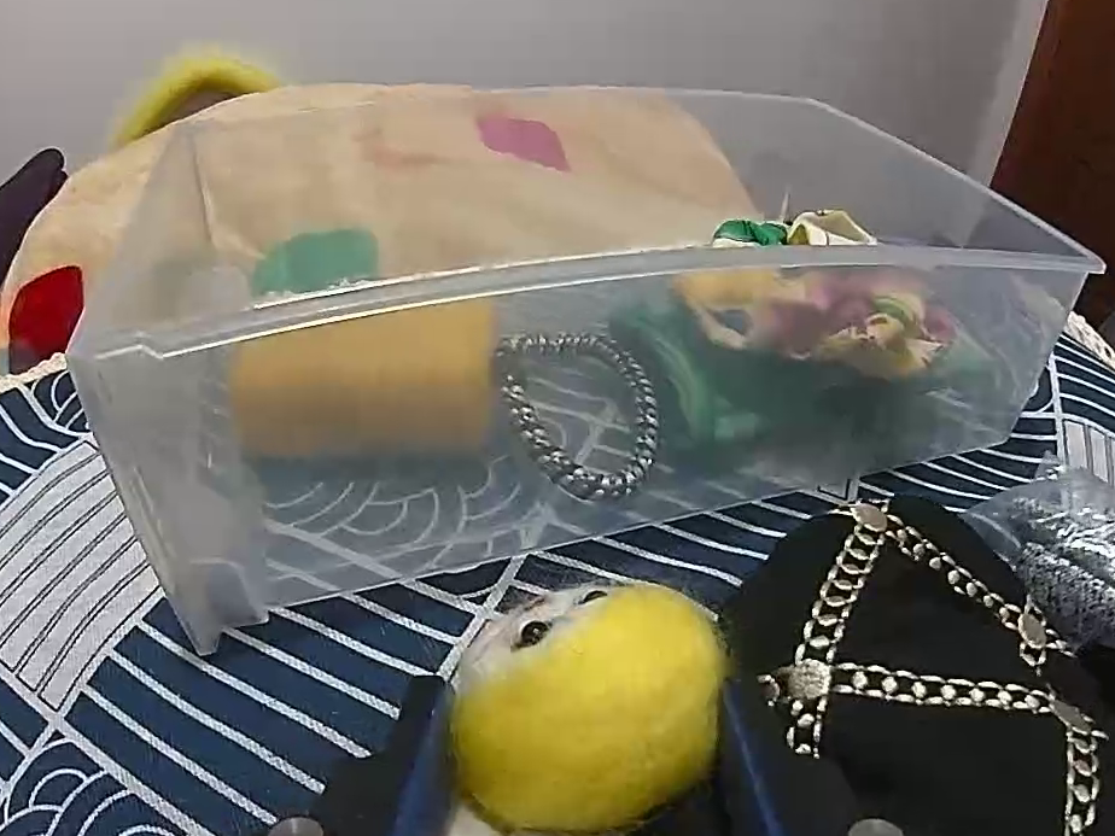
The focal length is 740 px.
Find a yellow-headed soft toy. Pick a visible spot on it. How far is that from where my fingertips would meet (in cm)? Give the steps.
Where the fingertips would meet: pixel (587, 705), depth ≈ 13.1 cm
Yellow-headed soft toy: pixel (584, 697), depth ≈ 10.1 cm
Forward = object depth - fingertip depth = 10.1 - 13.1 = -3.0 cm
Right of the fingertips ≈ 0.0 cm
Down from the fingertips ≈ -0.9 cm
Distance = √(forward² + right² + down²) = √((-3.0)² + 0.0² + (-0.9)²) = 3.1 cm
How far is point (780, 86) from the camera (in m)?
1.542
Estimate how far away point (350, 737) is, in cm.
13.6
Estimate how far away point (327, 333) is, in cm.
10.9
